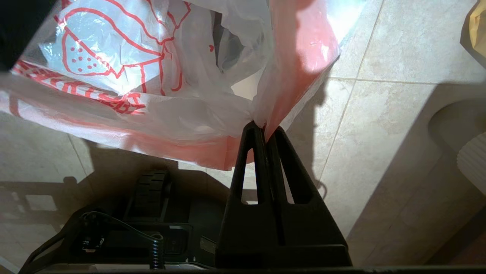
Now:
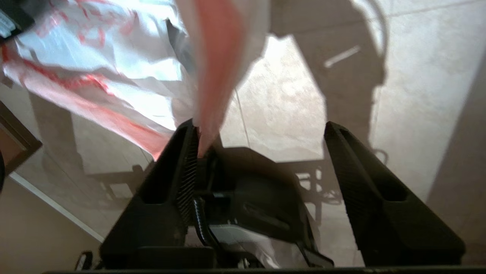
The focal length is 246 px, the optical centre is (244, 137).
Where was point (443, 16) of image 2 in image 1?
[392, 89]
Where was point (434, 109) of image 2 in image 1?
[372, 158]
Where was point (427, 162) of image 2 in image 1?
[358, 200]
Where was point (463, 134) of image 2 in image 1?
[388, 181]
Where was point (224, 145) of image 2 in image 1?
[179, 167]
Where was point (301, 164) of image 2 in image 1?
[253, 192]
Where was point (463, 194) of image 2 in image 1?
[378, 226]
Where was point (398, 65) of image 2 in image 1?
[353, 120]
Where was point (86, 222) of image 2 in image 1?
out of view
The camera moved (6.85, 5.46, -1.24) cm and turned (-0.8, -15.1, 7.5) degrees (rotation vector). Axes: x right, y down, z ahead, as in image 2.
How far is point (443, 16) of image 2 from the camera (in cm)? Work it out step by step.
In image 1: (392, 89)
Lens distortion: small
Without the rotation = (392, 89) rotated by (0.8, 15.1, -7.5) degrees = (490, 46)
Parallax in x = 490 - 443 = 47 px
Pixels from centre = 490 - 244 = 246 px
Depth = (focal length * move right - pixels from centre * move ahead) / parallax = (246 * 6.85 - 246 * (-1.24)) / 47 = (1685.1 - (-305.04)) / 47 = 1990.14 / 47 = 42.3 cm
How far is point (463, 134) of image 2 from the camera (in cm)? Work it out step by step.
In image 1: (388, 181)
Lens distortion: small
Without the rotation = (388, 181) rotated by (0.8, 15.1, -7.5) degrees = (499, 159)
Parallax in x = 499 - 463 = 36 px
Pixels from centre = 499 - 244 = 255 px
Depth = (focal length * move right - pixels from centre * move ahead) / parallax = (246 * 6.85 - 255 * (-1.24)) / 36 = (1685.1 - (-316.2)) / 36 = 2001.3 / 36 = 55.6 cm
